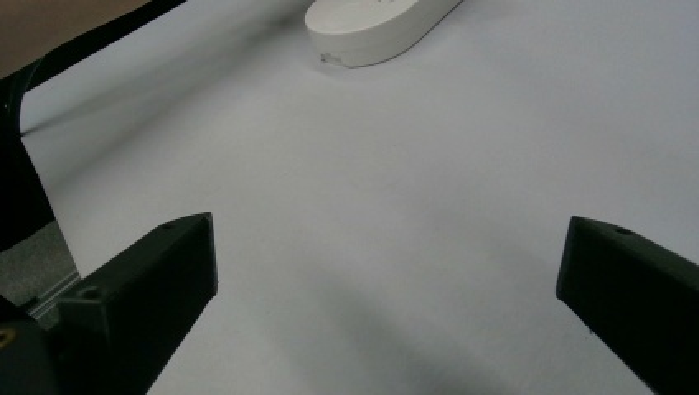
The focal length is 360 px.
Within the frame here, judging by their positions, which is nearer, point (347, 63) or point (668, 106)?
point (668, 106)

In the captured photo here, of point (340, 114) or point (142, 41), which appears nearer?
point (340, 114)

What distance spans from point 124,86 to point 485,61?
0.376 meters

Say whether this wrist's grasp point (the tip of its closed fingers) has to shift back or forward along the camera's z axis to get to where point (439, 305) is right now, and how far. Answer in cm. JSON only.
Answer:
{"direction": "forward", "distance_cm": 4.0}

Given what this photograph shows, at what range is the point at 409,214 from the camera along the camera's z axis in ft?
0.605

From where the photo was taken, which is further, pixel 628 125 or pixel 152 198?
pixel 152 198

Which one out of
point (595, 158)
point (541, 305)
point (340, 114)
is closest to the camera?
point (541, 305)

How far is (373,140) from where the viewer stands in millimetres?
226

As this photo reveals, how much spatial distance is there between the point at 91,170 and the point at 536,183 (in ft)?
1.108

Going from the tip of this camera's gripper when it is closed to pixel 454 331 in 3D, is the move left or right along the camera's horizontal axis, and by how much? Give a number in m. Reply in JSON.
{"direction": "right", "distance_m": 0.034}

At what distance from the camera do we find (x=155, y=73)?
15.39 inches

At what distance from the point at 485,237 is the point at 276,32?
0.309 m

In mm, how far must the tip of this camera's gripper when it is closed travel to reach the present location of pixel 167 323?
64

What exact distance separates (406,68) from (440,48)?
0.102 ft

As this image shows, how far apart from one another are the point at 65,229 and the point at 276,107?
18.0cm

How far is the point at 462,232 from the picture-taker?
0.170 metres

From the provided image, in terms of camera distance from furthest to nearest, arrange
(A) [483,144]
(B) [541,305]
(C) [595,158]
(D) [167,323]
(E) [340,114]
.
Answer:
(E) [340,114] > (A) [483,144] > (C) [595,158] > (B) [541,305] > (D) [167,323]

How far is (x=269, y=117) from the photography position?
0.902ft

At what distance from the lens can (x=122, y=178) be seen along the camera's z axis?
282 mm

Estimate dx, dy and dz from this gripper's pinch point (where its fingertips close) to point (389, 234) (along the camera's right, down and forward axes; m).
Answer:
(0.012, 0.012, 0.069)

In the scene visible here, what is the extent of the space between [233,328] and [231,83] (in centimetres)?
23.3

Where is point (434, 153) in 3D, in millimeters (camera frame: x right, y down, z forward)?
(49, -25, 205)

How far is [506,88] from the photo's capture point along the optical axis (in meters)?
0.221

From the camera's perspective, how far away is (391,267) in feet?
0.557

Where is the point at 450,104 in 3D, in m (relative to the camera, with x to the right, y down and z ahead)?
(0.064, -0.059, 0.226)

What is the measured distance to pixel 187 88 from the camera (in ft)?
1.138

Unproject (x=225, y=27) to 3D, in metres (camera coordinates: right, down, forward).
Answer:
(-0.145, -0.199, 0.417)
